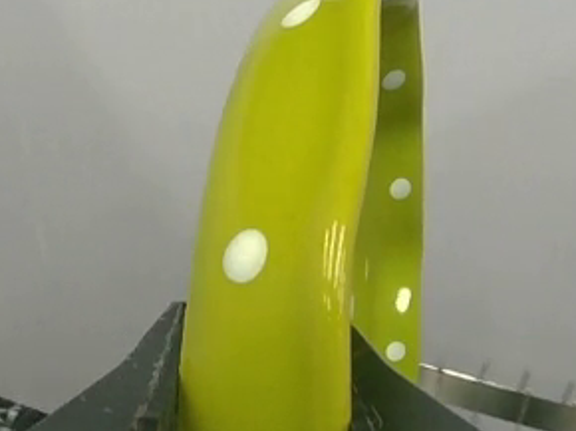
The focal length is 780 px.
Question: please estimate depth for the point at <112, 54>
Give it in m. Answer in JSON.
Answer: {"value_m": 0.728}

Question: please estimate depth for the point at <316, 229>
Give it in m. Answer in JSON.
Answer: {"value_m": 0.106}

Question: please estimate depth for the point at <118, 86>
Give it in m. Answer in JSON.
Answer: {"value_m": 0.741}

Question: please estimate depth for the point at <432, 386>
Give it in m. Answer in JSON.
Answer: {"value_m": 0.572}

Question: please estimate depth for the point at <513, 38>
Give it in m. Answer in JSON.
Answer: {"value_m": 0.617}

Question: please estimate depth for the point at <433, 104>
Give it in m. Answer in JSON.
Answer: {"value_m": 0.659}

